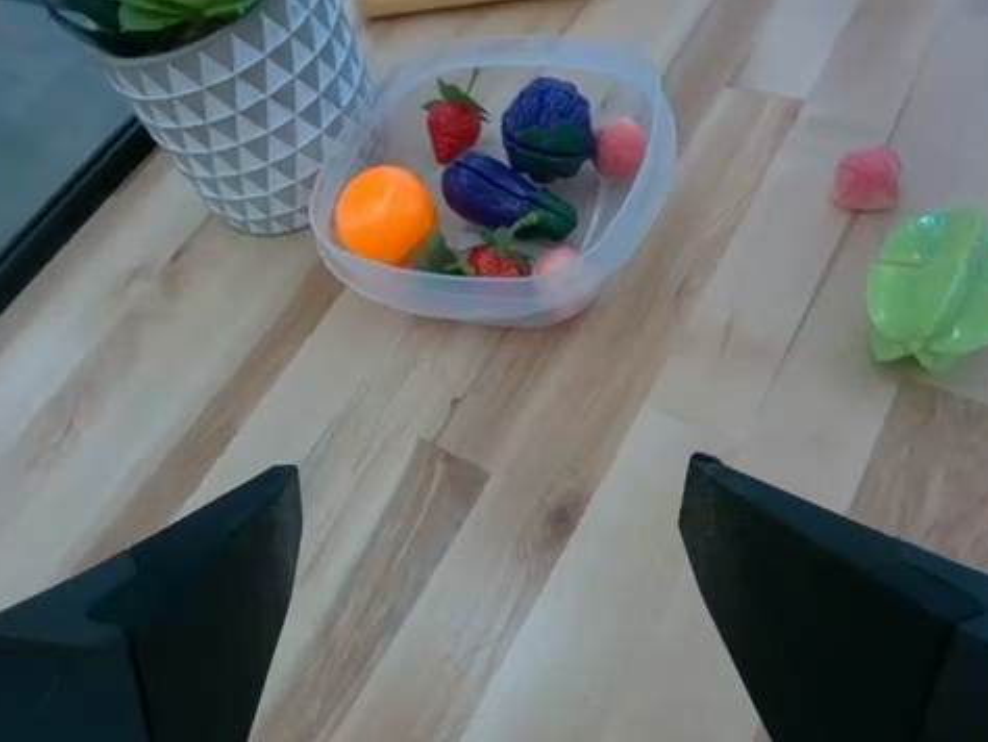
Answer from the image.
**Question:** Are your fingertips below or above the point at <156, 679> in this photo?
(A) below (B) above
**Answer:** B

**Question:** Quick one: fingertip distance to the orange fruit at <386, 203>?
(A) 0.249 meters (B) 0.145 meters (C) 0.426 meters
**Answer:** A

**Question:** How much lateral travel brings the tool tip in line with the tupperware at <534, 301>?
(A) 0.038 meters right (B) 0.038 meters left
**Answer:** A

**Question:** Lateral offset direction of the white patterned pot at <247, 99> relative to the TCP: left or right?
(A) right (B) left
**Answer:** B

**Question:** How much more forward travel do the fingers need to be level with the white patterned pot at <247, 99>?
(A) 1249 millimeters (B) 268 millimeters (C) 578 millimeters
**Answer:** B

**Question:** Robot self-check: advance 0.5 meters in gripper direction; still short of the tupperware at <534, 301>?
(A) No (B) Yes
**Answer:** A

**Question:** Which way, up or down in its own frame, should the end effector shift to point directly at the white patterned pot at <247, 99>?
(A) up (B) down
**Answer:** A

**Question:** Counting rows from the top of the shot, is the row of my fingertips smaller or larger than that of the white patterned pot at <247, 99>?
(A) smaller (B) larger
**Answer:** B

